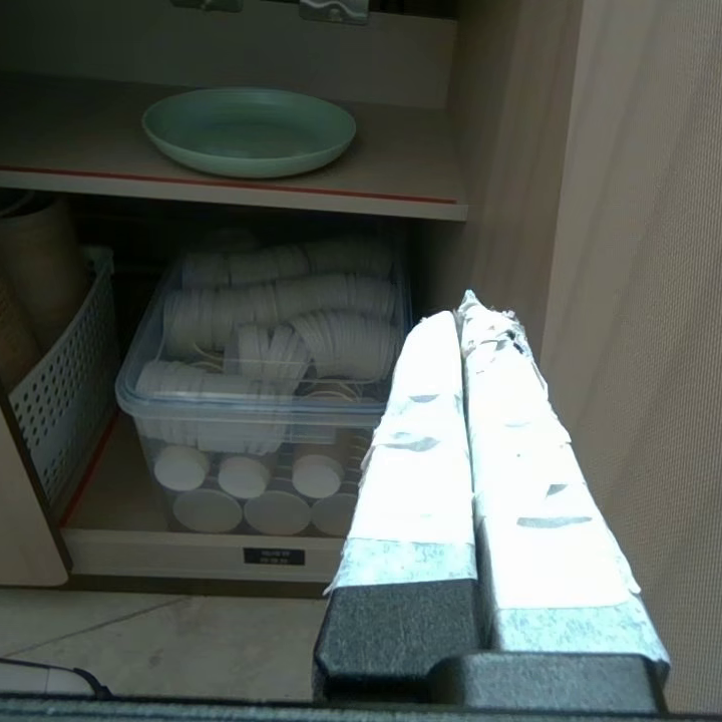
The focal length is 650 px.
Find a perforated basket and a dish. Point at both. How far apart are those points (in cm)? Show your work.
Perforated basket: at (63, 371), depth ~ 76.1 cm
Dish: at (250, 128), depth ~ 68.2 cm
Difference in the image plane ~ 35.4 cm
Depth difference = 76.1 - 68.2 = 7.9 cm
Straight-line distance = sqrt(difference in the image plane**2 + depth difference**2) = sqrt(35.4**2 + 7.9**2) = 36.3 cm
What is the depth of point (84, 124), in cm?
65.2
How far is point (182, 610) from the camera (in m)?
0.792
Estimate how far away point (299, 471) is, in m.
0.720
